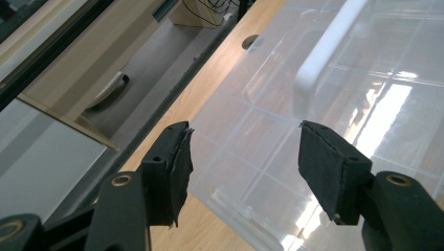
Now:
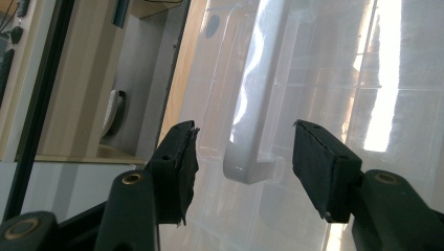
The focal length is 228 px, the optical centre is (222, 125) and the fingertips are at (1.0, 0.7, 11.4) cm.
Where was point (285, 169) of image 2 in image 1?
[286, 173]
